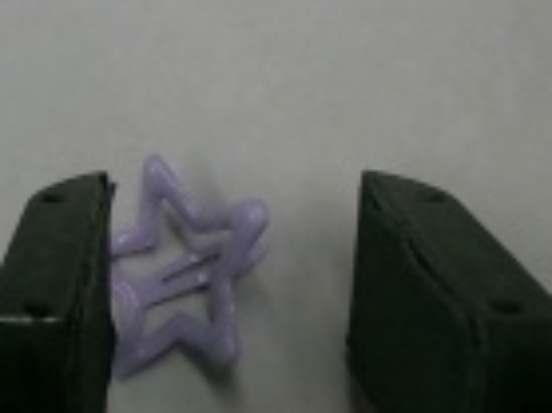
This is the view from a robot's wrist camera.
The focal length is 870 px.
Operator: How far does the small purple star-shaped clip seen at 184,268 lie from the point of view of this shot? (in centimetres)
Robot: roughly 11.6 cm
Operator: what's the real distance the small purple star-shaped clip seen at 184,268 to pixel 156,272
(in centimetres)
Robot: roughly 0.4 cm
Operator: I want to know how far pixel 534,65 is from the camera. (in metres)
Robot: roughly 0.127 m
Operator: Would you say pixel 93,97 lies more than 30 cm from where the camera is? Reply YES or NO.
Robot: NO
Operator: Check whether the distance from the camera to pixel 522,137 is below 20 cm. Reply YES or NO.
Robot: YES
